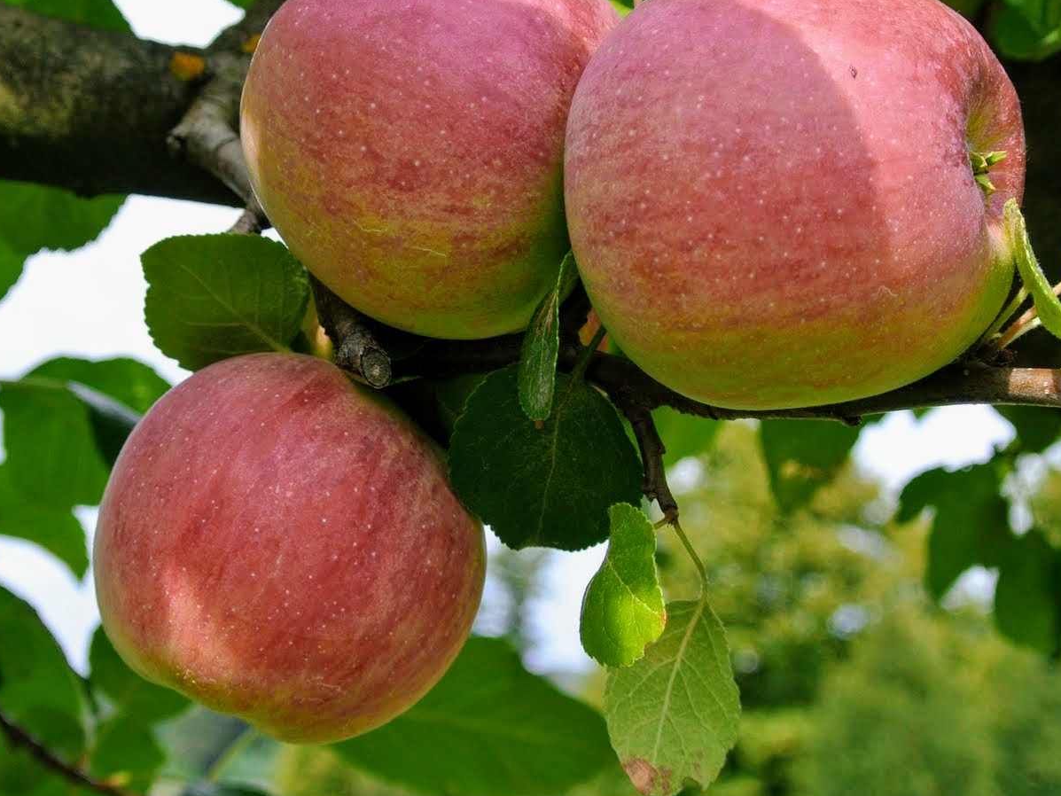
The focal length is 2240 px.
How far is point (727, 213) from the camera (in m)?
0.337
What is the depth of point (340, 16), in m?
0.378
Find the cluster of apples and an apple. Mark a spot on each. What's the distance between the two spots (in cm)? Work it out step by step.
Cluster of apples: pixel (466, 214), depth ≈ 36.5 cm
Apple: pixel (792, 184), depth ≈ 33.6 cm
Gap in the image plane ≈ 5.0 cm
Depth gap = 36.5 - 33.6 = 2.9 cm
Distance = sqrt(gap in the image plane^2 + depth gap^2) = sqrt(5.0^2 + 2.9^2) = 5.8 cm
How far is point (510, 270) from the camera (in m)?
0.373
